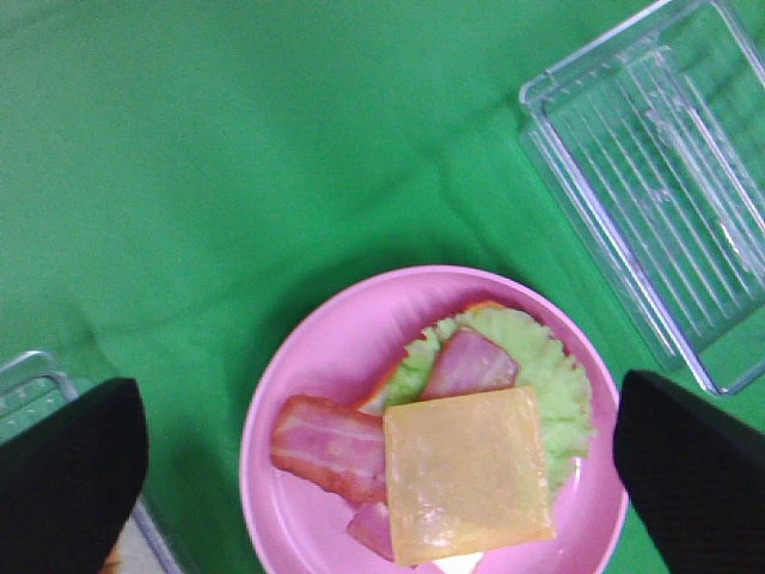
Operator: If the cheese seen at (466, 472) is to end up where the bacon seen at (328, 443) is now, must it go right or left in the camera view?
Robot: left
Operator: In the camera's image, would moving the bacon straight to the right head it toward the cheese?
Robot: yes
